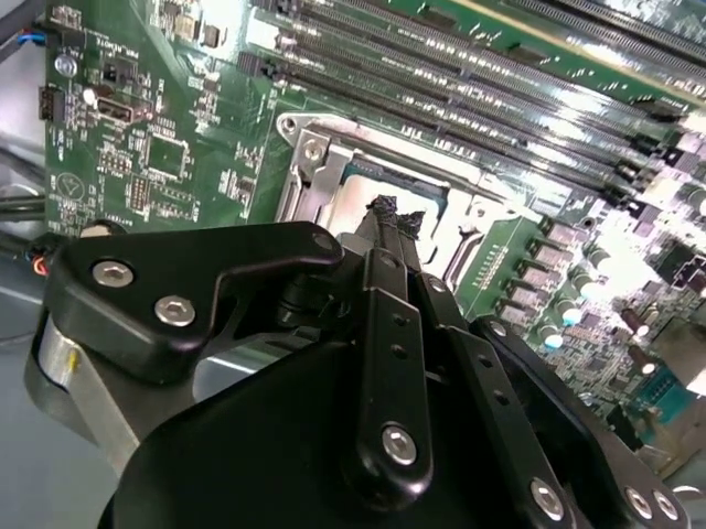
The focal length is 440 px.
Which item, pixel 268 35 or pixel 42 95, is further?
pixel 42 95

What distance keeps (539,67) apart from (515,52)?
0.033 ft

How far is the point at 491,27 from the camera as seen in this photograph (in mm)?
144

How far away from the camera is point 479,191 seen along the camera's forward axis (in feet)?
0.56

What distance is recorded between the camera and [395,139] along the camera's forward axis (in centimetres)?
16.6

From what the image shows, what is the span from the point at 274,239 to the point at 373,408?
51mm

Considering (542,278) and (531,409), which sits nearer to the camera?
(531,409)

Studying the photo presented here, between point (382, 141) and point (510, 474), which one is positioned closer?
point (510, 474)

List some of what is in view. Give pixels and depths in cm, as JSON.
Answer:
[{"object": "cpu", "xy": [386, 182], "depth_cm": 16.8}]

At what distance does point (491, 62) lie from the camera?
0.491 feet

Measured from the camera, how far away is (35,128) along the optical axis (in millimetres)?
194

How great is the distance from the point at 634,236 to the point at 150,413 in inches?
7.33

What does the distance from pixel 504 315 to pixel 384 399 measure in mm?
137

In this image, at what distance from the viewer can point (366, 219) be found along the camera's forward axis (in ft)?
0.51

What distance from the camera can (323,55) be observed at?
6.05 inches

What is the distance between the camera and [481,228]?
17.5cm

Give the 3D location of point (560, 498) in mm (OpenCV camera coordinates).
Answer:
(32, 36, 66)

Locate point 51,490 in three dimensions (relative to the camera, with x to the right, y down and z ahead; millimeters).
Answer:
(-102, 78, 146)
